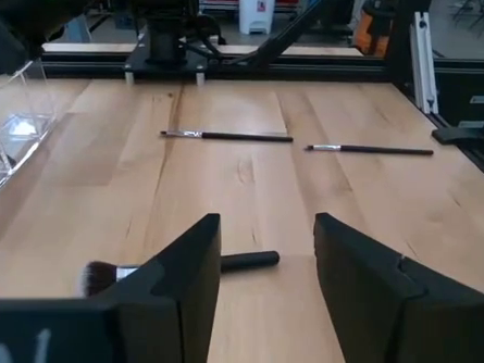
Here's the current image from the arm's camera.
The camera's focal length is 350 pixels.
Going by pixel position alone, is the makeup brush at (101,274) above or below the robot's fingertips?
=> below
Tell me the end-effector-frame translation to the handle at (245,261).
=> 4 millimeters left, 94 millimeters down and 122 millimeters forward
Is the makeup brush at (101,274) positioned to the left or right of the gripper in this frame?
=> left
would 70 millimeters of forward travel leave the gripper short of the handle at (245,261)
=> yes
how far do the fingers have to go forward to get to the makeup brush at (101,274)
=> 98 millimeters
